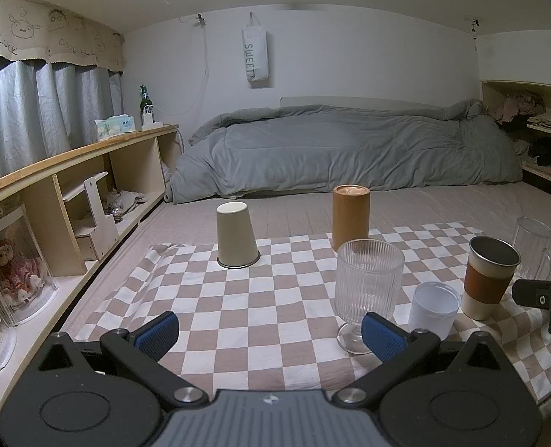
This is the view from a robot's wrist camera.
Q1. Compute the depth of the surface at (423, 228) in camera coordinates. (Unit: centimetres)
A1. The surface at (423, 228) sits about 59.3 centimetres away.

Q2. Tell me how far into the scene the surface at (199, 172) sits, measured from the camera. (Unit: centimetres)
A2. The surface at (199, 172) sits about 107.6 centimetres away.

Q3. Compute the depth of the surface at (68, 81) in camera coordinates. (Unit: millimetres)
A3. Estimated at 805 millimetres.

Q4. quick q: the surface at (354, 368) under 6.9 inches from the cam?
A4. No

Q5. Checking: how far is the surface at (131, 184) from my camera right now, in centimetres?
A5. Depth: 115.3 centimetres.

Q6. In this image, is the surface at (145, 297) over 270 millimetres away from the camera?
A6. Yes

